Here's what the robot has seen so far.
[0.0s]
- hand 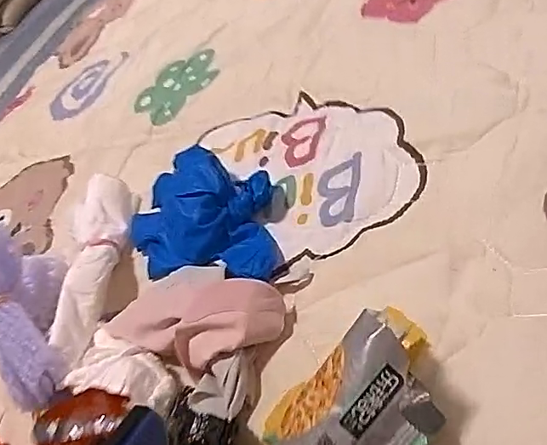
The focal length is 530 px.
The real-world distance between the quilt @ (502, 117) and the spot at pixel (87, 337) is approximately 27.5 centimeters.
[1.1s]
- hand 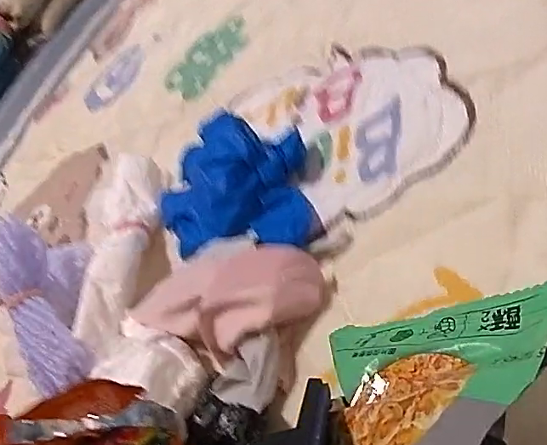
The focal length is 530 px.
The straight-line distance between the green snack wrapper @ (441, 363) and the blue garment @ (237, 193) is 19.1 centimeters.
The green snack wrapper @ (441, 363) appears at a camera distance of 10.0 centimeters.
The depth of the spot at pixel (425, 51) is 27.5 centimeters.
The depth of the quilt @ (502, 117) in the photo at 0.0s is 27.2 centimeters.
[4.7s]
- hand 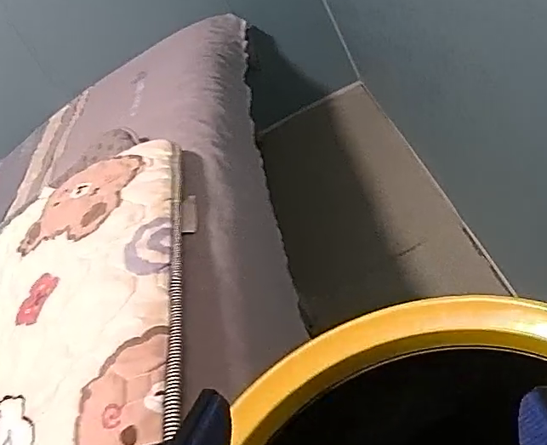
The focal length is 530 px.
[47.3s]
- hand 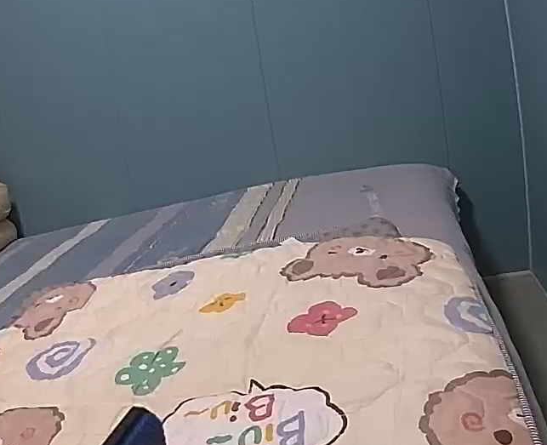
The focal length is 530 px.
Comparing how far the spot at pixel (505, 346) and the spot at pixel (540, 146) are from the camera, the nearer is the spot at pixel (505, 346).
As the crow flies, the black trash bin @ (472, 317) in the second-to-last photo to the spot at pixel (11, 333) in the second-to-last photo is 54.4 centimeters.
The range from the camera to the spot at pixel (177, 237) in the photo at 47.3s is 145.1 centimeters.
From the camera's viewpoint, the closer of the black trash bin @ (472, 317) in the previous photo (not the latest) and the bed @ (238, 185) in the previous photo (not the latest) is the black trash bin.
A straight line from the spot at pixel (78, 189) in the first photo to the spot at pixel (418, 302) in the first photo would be 34.1 centimeters long.
